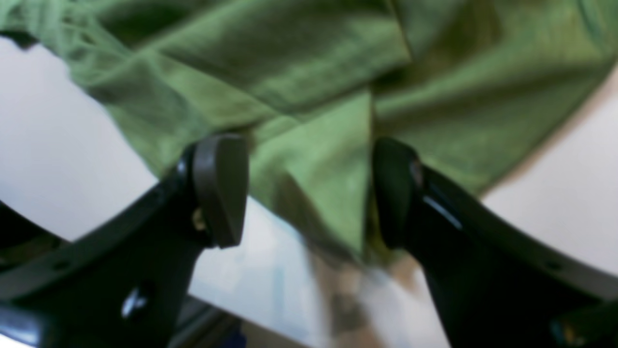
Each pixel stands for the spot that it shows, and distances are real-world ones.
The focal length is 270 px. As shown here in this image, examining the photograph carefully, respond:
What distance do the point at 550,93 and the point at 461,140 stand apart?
38 millimetres

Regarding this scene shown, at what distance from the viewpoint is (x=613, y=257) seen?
103 millimetres

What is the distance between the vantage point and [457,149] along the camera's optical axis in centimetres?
12.3

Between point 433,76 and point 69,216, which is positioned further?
point 69,216

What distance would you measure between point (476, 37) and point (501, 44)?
0.01 meters

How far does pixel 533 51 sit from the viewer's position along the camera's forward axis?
0.358 feet

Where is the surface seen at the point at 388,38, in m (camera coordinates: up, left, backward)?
(0.063, -0.037, -0.122)

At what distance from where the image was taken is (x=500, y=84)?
115 millimetres

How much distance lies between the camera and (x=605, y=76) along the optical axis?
0.339 feet

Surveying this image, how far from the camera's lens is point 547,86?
0.363ft

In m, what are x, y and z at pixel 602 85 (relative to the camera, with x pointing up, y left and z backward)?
(0.036, -0.118, -0.104)

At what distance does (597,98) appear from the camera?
105 millimetres

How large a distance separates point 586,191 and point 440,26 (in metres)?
0.09

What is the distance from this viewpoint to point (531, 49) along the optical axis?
0.11 m

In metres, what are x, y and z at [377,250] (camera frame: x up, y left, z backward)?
(-0.038, -0.034, -0.133)

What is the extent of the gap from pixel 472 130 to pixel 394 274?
3.08 inches

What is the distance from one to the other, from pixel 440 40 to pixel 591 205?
9.3 centimetres

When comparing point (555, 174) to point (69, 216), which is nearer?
point (555, 174)

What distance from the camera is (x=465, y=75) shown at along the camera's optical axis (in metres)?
0.12

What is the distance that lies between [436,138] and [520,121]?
0.115 ft
